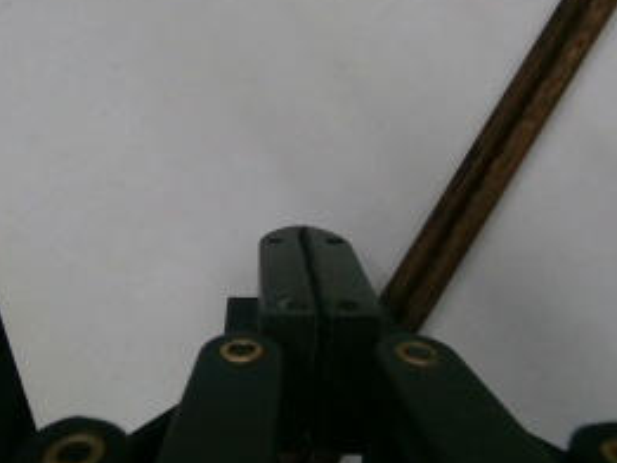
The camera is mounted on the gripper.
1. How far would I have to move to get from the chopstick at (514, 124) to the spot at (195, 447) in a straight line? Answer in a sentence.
They're about 4.4 inches apart.
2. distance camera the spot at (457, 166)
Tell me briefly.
Approximately 5.0 inches.
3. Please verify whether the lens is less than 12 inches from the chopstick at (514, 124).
Yes.
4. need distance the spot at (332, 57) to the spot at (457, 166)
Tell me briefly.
Looks like 1.8 inches.
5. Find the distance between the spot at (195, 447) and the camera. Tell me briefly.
Estimated at 2.0 inches.
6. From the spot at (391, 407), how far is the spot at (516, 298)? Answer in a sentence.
That's roughly 2.4 inches.
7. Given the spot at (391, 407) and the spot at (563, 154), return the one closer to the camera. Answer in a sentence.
It's the spot at (391, 407).
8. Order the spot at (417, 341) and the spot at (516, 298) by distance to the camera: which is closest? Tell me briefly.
The spot at (417, 341), by the look of it.
